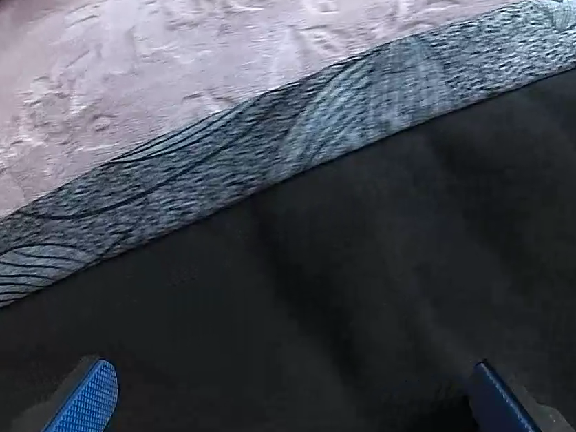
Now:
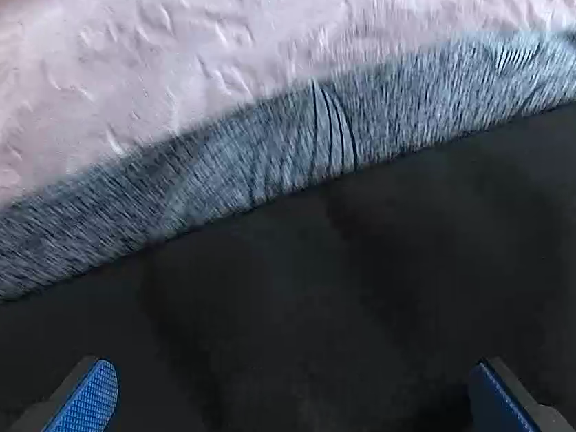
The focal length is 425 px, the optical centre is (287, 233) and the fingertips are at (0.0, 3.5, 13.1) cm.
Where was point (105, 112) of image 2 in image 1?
[200, 75]
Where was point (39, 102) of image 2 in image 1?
[127, 69]
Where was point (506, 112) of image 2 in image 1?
[570, 59]
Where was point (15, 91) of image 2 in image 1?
[99, 61]
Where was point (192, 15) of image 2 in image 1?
out of view
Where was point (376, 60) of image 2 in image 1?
[454, 20]
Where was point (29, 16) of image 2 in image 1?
out of view
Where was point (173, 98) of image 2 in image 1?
[269, 59]
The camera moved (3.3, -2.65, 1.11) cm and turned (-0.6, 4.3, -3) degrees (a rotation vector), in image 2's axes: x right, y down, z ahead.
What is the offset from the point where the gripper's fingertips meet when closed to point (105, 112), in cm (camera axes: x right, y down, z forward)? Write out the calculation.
Same point in image 1: (200, 75)
Lens distortion: too large to triangulate
Depth ~ 18.3 cm
Right of the camera ~ -8.6 cm
Down from the camera ~ -5.7 cm
Offset = (right, down, depth) - fingertips = (-8.6, -5.7, 18.3) - (0.0, 3.5, 13.1) = (-8.6, -9.2, 5.2) cm
Between the fingers? no
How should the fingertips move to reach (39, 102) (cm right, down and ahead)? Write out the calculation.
Same point in image 1: (127, 69)
Lens distortion: too large to triangulate
Depth ~ 18.8 cm
Right of the camera ~ -13.0 cm
Down from the camera ~ -6.9 cm
Offset = (right, down, depth) - fingertips = (-13.0, -6.9, 18.8) - (0.0, 3.5, 13.1) = (-13.0, -10.4, 5.7) cm
Between the fingers? no
